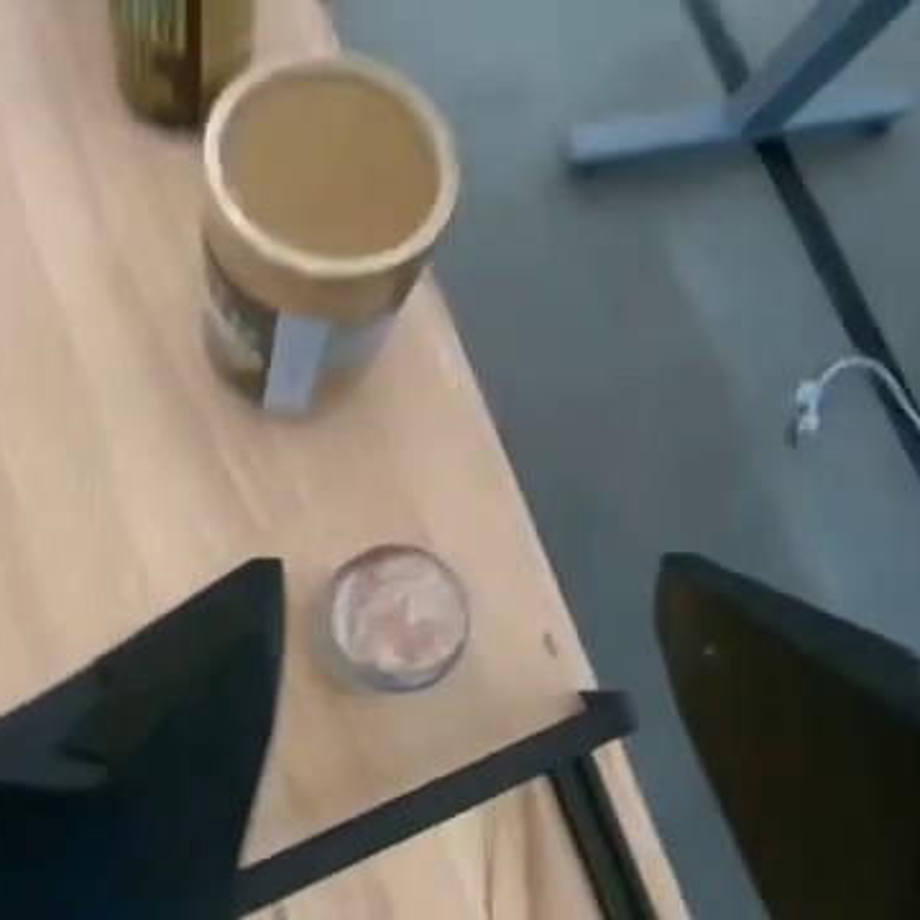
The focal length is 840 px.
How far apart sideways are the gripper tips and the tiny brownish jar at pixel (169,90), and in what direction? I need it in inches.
3.4 inches to the left, more or less.
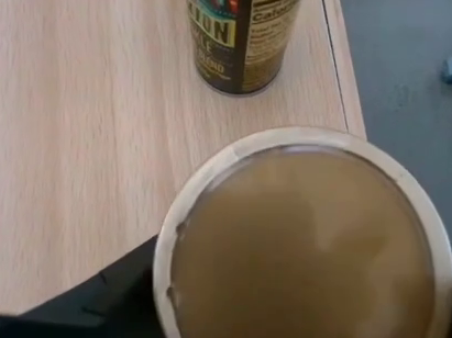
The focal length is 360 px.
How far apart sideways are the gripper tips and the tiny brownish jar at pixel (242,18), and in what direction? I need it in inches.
0.5 inches to the left, more or less.
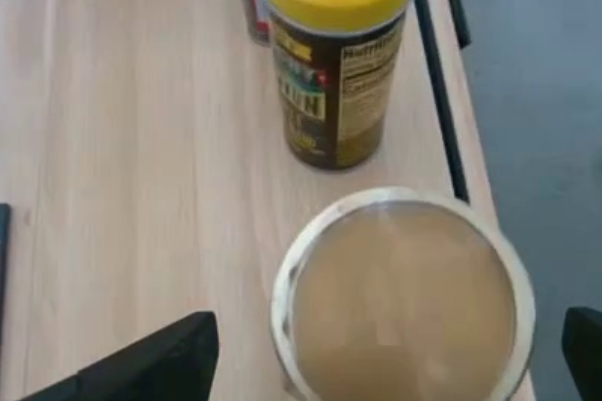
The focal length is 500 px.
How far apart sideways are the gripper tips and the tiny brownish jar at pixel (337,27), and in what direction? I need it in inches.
0.5 inches to the left, more or less.
